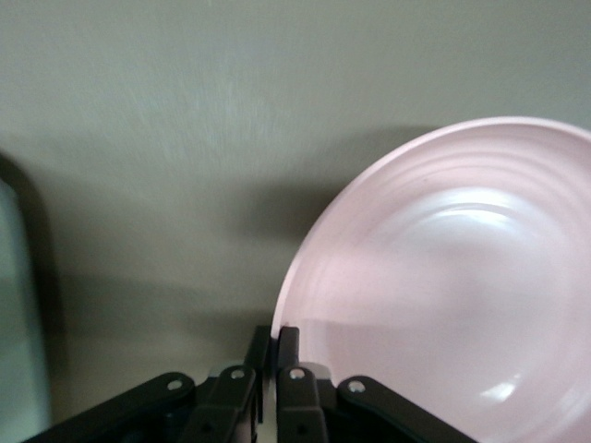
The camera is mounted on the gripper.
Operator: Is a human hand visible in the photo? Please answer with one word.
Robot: No
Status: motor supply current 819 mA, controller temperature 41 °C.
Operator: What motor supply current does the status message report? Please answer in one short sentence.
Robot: The reported motor supply current is 819 mA.
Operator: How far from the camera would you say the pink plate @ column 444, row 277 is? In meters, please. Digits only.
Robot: 0.184
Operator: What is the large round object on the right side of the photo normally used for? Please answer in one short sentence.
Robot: It is normally used for holding or serving food.
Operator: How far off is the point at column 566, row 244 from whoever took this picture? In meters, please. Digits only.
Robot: 0.178
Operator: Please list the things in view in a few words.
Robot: Pink dish, black gripper jaws, pale green object, grey surface.
